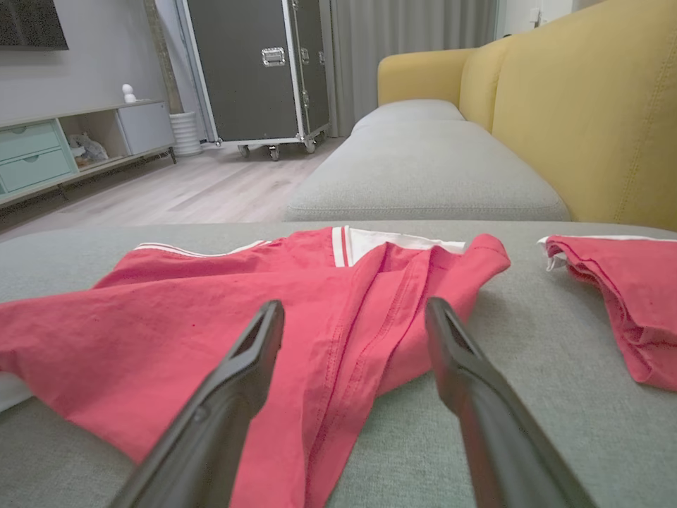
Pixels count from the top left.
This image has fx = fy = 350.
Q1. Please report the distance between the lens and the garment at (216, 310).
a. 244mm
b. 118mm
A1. a.

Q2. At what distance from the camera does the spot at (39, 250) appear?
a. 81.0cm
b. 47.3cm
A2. b.

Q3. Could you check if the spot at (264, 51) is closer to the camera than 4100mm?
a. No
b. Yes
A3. b.

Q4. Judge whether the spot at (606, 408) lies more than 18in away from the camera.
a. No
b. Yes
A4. a.

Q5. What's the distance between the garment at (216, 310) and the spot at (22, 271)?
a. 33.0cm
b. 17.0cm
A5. a.

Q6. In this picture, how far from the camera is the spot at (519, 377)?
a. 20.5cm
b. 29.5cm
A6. a.

